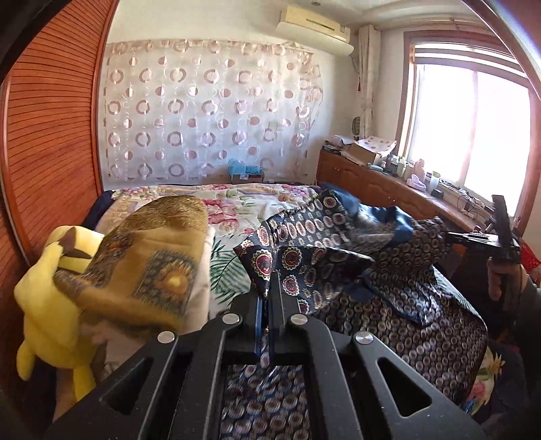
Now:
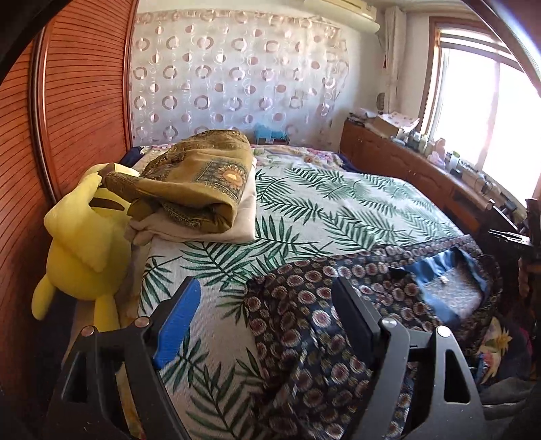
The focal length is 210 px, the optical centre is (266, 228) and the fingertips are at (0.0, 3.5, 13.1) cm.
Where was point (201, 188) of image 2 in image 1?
[138, 308]
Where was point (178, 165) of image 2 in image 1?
[124, 254]
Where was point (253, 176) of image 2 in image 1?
[205, 263]
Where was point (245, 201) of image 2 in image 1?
[195, 299]
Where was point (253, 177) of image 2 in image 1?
[205, 264]
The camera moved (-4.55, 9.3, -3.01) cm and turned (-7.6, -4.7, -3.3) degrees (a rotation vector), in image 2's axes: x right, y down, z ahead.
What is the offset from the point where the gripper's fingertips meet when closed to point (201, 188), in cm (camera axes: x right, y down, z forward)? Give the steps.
In image 1: (138, 308)
Lens distortion: too large to triangulate
Depth: about 22.2 cm
Right of the camera: about -7.1 cm
Down from the camera: about -4.4 cm
From the fingertips = (right, down, depth) - fingertips = (-7.1, -4.4, 22.2) - (0.0, 3.5, 13.1) = (-7.1, -7.9, 9.1) cm
Between the fingers? no
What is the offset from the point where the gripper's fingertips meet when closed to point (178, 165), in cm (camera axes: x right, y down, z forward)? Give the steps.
In image 1: (124, 254)
Lens distortion: too large to triangulate
Depth: about 30.6 cm
Right of the camera: about -14.2 cm
Down from the camera: about -10.2 cm
From the fingertips = (right, down, depth) - fingertips = (-14.2, -10.2, 30.6) - (0.0, 3.5, 13.1) = (-14.2, -13.7, 17.5) cm
Between the fingers? no
